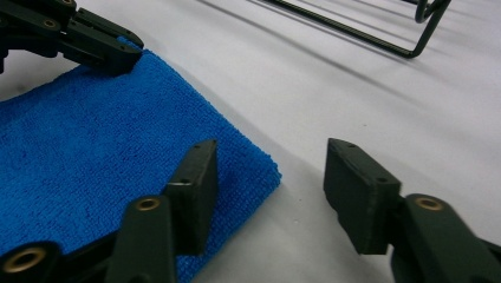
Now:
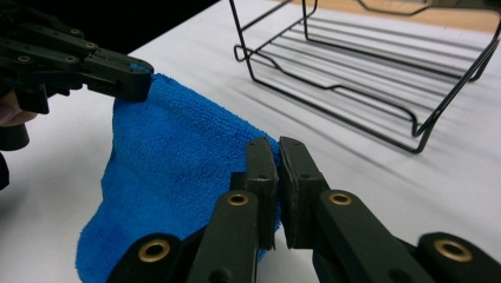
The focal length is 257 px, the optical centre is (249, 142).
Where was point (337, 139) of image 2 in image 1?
[305, 45]
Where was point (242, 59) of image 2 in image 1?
out of view
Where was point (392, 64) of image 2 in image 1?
out of view
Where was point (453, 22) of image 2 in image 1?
out of view
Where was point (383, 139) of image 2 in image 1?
[367, 42]
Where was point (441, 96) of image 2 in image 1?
out of view
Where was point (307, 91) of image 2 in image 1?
out of view
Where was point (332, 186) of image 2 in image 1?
[296, 107]
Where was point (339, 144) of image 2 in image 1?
[308, 51]
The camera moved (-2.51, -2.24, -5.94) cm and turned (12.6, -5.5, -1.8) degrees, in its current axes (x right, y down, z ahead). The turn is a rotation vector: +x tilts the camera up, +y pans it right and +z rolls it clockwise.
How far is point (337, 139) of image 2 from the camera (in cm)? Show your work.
In image 1: (305, 45)
Lens distortion: small
With the camera's turn undone = (305, 45) rotated by (-12.6, 5.5, 1.8) degrees = (330, 106)
Shift in y = 106 - 139 = -33 px
Pixels from centre = 106 - 142 = -36 px
Depth = (focal length * move down - pixels from centre * move ahead) / shift = (257 * (-2.24) - (-36) * (-5.94)) / (-33) = (-575.68 - 213.84) / (-33) = -789.52 / (-33) = 23.9 cm
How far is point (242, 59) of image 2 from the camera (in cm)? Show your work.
In image 1: out of view, so can't triangulate
Depth by eye ~ 35.5 cm
